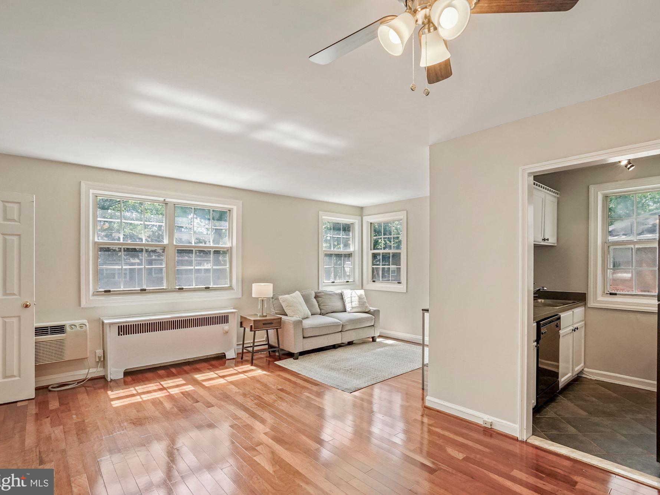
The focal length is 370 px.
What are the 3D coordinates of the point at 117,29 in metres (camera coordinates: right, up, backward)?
(-1.02, 1.05, -1.81)

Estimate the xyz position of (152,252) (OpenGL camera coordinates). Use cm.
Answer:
(-235, -6, -497)

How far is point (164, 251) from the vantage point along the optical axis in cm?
506

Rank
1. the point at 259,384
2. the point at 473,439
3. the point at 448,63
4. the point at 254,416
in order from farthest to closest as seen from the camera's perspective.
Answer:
1. the point at 259,384
2. the point at 254,416
3. the point at 473,439
4. the point at 448,63

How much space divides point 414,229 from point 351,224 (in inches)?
56.2

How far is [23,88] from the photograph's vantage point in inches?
96.6

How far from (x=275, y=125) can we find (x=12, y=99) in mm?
1789

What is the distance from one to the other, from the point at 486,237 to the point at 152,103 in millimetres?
2746

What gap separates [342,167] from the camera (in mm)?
4349

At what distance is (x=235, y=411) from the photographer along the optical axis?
3385 mm

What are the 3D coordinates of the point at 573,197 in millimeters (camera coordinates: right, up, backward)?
(2935, 605, -4296)

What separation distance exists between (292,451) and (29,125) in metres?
3.32

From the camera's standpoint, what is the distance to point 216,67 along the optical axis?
214 centimetres

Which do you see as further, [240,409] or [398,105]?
[240,409]

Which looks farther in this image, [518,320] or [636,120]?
[518,320]

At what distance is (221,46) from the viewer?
193cm

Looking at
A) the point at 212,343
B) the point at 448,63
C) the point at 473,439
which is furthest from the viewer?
the point at 212,343

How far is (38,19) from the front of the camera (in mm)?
1756

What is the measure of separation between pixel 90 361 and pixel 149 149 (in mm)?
2602

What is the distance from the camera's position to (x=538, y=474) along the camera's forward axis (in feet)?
7.51

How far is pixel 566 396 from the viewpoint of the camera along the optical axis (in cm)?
355

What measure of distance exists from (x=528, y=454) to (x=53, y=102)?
4.16 metres

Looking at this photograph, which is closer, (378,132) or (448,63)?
(448,63)
